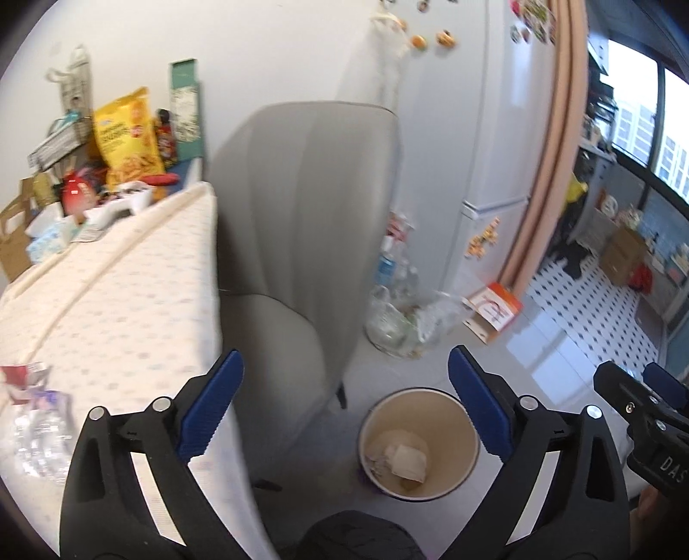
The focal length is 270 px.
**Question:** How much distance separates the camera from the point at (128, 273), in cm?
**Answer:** 27.9 cm.

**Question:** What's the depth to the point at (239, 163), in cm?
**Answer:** Its depth is about 52.6 cm.

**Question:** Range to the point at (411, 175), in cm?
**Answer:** Approximately 96.5 cm.

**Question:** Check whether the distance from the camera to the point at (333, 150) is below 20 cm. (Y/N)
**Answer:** N

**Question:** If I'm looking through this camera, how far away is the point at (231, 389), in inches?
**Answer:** Estimated at 3.7 in.

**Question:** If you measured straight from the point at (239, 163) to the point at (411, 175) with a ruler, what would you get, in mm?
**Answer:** Estimated: 681 mm.

